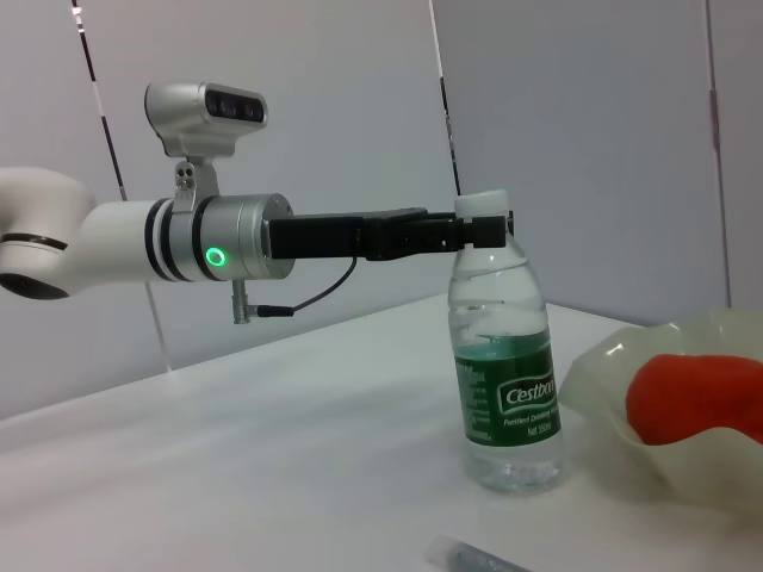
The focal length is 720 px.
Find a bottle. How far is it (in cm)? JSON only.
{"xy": [496, 318], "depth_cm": 40.9}
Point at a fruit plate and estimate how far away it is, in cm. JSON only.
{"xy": [713, 467], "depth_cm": 36.0}
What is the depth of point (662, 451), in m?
0.36
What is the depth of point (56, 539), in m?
0.48
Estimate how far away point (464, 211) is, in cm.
40.9
